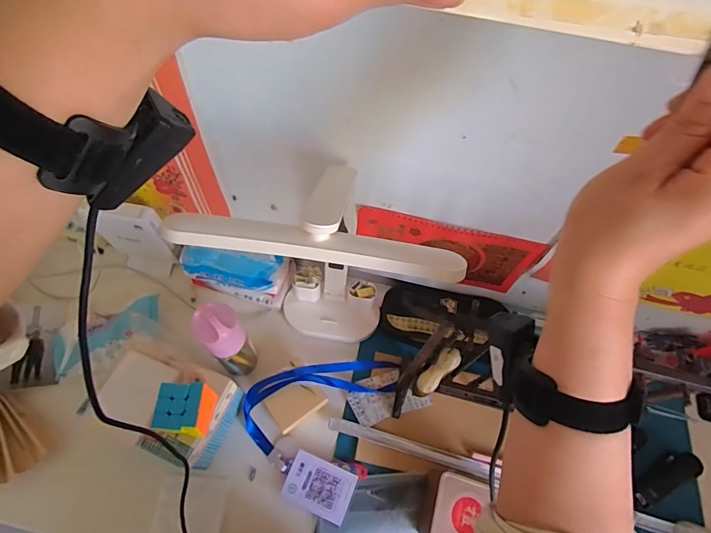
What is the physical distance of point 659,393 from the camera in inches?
15.77

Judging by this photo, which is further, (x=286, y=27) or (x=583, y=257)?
(x=583, y=257)

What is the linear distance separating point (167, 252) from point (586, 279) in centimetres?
66.2

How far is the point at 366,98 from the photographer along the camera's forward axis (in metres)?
0.422

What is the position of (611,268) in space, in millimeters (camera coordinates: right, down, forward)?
(142, 1, 221)

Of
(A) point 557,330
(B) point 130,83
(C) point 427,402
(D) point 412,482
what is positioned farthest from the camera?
(C) point 427,402

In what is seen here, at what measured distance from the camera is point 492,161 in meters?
0.473

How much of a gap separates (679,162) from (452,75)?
0.233 m

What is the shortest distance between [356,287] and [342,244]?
12.56 inches

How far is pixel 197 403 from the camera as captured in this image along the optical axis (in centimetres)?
47.9

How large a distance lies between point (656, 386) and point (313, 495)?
0.460m

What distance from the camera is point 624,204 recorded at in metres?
0.208

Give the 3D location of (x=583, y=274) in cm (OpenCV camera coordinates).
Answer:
(13.1, 0.5, 22.9)

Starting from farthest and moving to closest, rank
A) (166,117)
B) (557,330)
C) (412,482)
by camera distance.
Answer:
(412,482) > (557,330) > (166,117)

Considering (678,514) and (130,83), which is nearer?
(130,83)

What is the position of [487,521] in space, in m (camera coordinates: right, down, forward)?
(0.098, 0.190, 0.296)

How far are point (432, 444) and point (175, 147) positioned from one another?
58.3cm

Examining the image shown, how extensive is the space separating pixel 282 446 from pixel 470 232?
1.412 feet

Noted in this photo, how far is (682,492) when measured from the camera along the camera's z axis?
0.609 metres

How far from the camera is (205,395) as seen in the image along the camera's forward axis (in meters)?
0.499

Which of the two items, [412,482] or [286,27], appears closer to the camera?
[286,27]

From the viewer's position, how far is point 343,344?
69.2 cm

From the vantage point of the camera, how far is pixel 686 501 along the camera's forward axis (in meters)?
0.605
